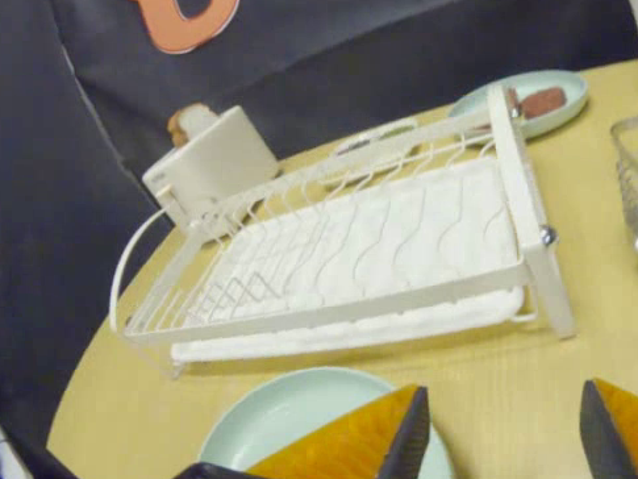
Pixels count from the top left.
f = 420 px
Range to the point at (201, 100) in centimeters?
95.3
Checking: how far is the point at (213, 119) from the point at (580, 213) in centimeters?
62.3
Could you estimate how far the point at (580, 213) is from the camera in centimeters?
29.8
